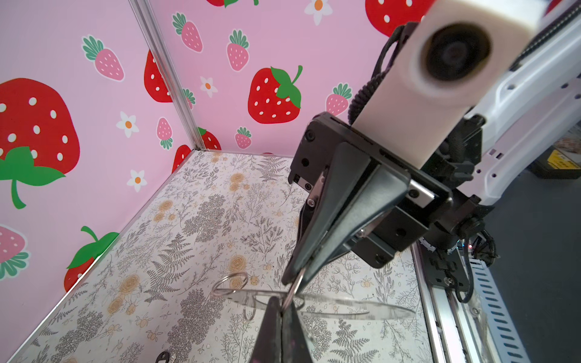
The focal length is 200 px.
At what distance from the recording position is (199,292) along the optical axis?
1.379 feet

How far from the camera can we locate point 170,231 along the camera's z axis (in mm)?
532

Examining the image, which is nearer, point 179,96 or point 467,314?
point 467,314

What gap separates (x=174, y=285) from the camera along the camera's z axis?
1.428 ft

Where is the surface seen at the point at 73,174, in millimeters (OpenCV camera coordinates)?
(-468, -36, 456)

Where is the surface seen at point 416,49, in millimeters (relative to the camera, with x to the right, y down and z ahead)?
(58, -57, 87)

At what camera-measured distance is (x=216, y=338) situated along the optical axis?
36.4 centimetres

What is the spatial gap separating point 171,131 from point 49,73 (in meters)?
0.320

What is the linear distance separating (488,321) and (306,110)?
0.599 m

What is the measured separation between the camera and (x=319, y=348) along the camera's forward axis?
13.42 inches

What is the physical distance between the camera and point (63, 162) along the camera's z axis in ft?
1.436

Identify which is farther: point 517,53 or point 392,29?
point 392,29

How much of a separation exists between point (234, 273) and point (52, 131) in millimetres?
465

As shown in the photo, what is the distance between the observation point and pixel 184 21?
1.840 feet

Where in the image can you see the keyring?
(377,311)

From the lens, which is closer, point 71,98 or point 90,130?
point 71,98

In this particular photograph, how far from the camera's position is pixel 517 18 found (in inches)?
2.61

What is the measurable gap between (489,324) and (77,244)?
2.769 feet
